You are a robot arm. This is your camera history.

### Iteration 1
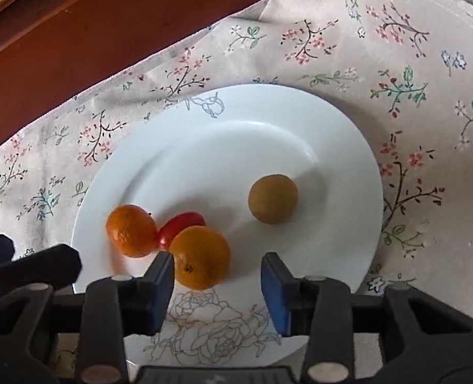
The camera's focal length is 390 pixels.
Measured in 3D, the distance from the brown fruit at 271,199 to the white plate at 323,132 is 6.1 cm.
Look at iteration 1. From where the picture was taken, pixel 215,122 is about 27.9 cm away.
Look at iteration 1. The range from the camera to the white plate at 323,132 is 23.8 cm.

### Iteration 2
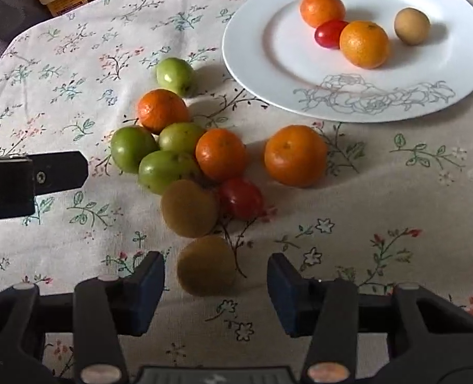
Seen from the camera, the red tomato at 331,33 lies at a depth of 25.0 cm.

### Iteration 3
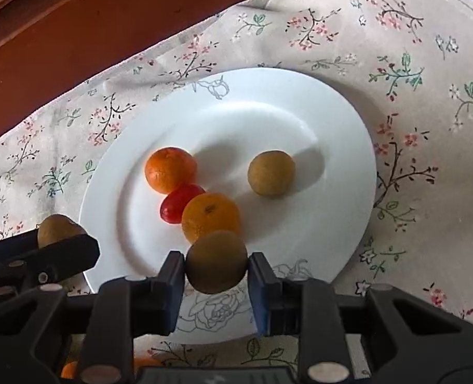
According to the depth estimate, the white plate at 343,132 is 23.1 cm from the camera.
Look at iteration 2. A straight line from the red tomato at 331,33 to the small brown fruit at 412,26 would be 6.0 cm long.
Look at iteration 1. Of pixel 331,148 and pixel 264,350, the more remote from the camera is pixel 331,148.
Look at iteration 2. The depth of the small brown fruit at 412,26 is 23.2 cm.
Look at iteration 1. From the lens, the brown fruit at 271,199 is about 21.1 cm away.
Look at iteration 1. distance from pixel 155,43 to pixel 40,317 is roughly 32.6 cm
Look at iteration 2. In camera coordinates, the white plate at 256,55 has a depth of 26.7 cm.
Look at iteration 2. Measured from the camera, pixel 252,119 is 24.8 cm away.
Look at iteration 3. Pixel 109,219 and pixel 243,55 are 18.0 cm apart.
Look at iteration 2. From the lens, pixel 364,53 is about 22.8 cm away.
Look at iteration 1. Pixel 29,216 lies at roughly 30.7 cm from the camera.
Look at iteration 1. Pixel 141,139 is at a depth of 29.2 cm.
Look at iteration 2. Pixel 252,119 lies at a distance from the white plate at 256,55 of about 5.4 cm.
